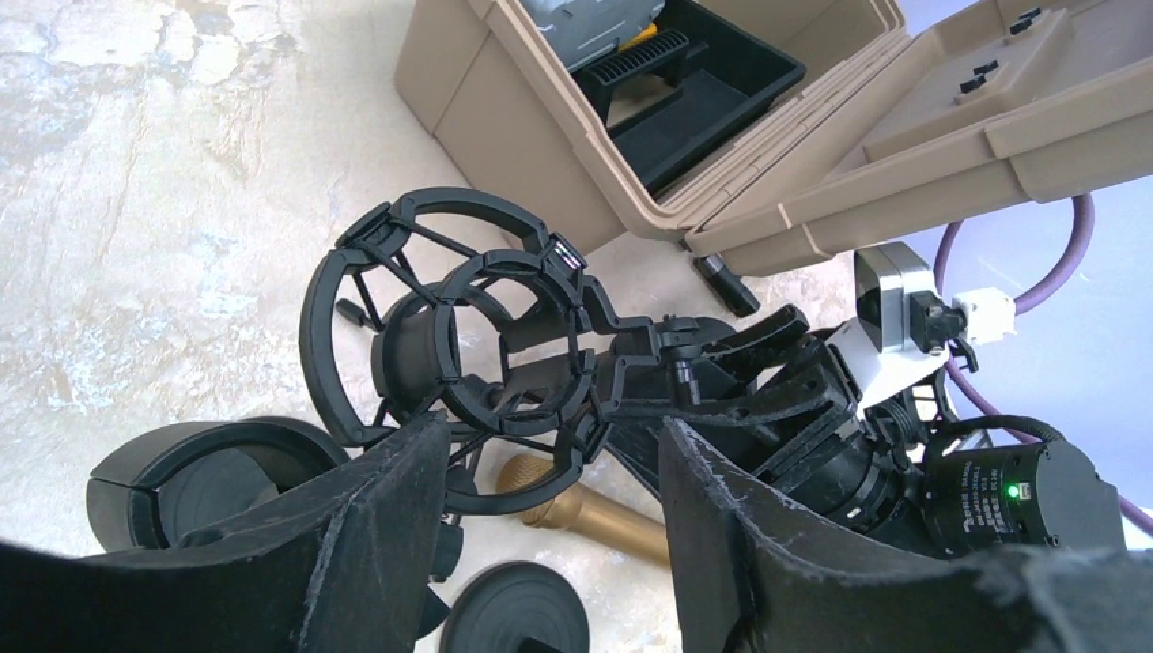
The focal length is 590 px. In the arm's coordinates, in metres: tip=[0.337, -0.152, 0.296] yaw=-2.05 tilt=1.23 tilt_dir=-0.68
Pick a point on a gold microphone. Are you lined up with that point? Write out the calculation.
Gold microphone: at (582, 510)
Where the gripper would land if lowered straight down: (520, 438)
Gap right in the image ~ 0.147 m
Gap up in the image ~ -0.010 m
Image right, in the arm's axes = (cos(yaw), sin(yaw)) = (cos(-2.05), sin(-2.05)) = (-0.461, -0.887)
Image up, in the arm's axes = (-sin(yaw), cos(yaw)) = (0.887, -0.461)
Move = gap right * image right + gap up * image up = 0.147 * (-0.461, -0.887) + (-0.010) * (0.887, -0.461) = (-0.077, -0.126) m
New position = tip + move = (0.337, -0.152) + (-0.077, -0.126) = (0.260, -0.278) m
Distance to move = sqrt((-0.077)**2 + (-0.126)**2) = 0.148 m
Lined up (within 0.02 m)? 0.148 >= 0.02, so no
